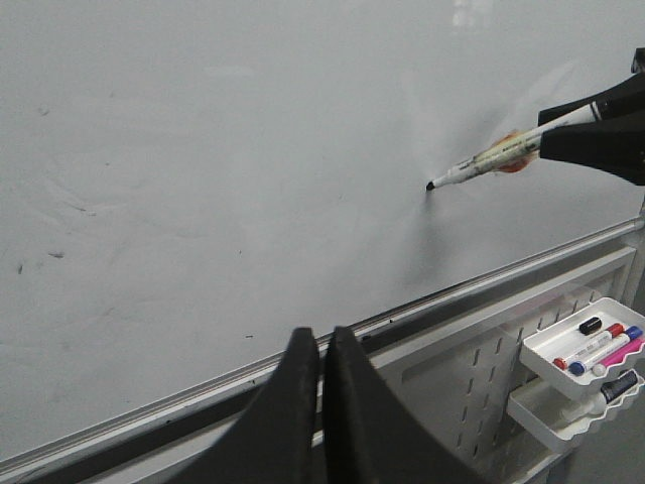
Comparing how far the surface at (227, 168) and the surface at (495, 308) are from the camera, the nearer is the surface at (227, 168).
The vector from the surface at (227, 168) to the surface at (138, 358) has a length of 12.8 cm.
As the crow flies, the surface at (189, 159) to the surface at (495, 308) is 38.9 cm.
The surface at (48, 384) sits 27.9 cm from the camera.
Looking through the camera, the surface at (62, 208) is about 25.1 cm away.
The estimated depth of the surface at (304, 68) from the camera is 29.9 cm.
